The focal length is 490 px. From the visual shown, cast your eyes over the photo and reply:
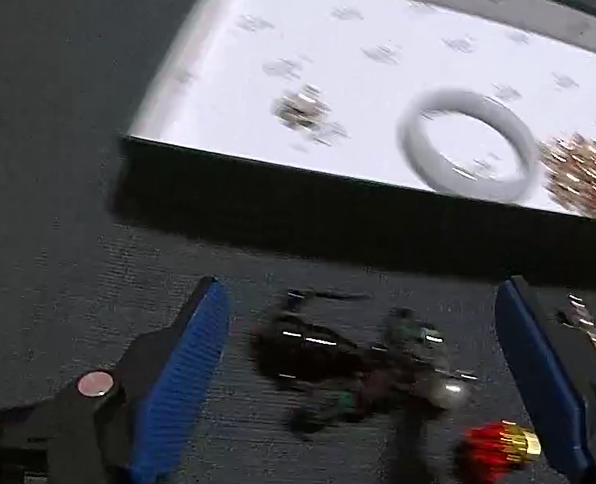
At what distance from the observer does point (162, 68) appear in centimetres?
18.3

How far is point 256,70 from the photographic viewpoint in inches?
9.14

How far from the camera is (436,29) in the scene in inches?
11.05

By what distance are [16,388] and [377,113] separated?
0.194 m

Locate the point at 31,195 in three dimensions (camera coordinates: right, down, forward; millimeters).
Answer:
(-108, -15, 176)

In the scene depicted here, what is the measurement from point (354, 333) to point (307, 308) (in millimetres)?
18

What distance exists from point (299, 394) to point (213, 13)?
19.9 centimetres

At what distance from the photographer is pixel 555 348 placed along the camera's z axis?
0.084 metres

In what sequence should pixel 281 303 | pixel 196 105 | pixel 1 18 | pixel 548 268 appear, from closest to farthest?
pixel 281 303, pixel 548 268, pixel 196 105, pixel 1 18

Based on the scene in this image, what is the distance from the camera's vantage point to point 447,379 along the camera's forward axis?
0.478 feet

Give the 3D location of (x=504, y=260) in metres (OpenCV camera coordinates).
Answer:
(0.082, 0.009, 0.184)

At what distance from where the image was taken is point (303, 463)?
13.8 cm

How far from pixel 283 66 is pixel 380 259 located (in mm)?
117

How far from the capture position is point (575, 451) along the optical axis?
6.4 cm

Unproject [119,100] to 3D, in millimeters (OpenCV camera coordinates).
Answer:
(-85, -63, 211)

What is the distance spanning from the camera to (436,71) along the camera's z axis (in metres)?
0.253

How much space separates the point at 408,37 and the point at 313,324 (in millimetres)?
192

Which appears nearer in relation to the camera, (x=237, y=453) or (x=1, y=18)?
(x=237, y=453)

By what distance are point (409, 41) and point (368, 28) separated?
2.6 centimetres

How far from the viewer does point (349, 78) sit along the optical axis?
23.8 cm

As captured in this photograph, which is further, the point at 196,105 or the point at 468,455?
the point at 196,105

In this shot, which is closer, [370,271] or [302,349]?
[302,349]

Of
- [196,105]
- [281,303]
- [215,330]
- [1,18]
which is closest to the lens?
[215,330]
